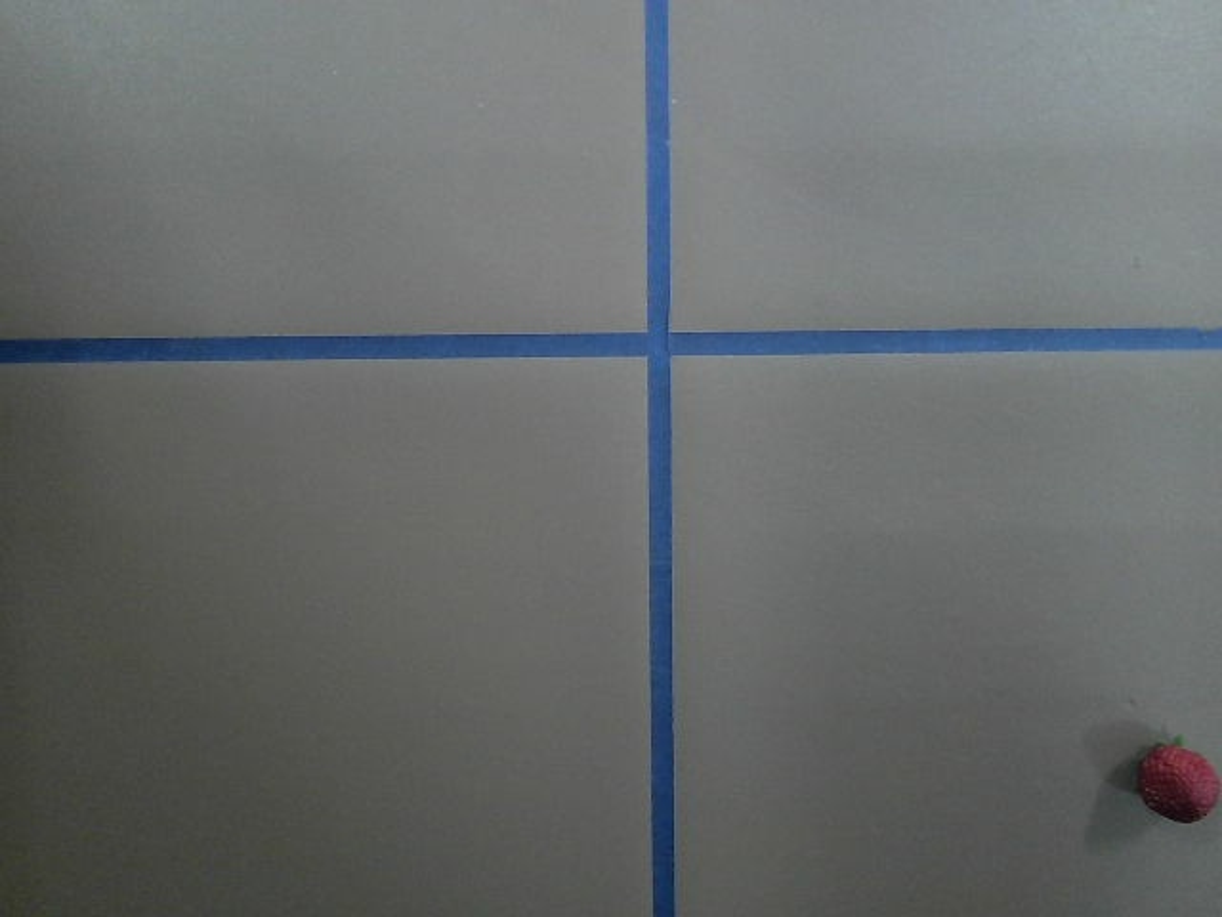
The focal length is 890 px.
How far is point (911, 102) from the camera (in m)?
0.371
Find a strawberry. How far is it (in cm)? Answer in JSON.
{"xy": [1180, 782], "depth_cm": 36.3}
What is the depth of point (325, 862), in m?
0.380
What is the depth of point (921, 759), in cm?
38.4
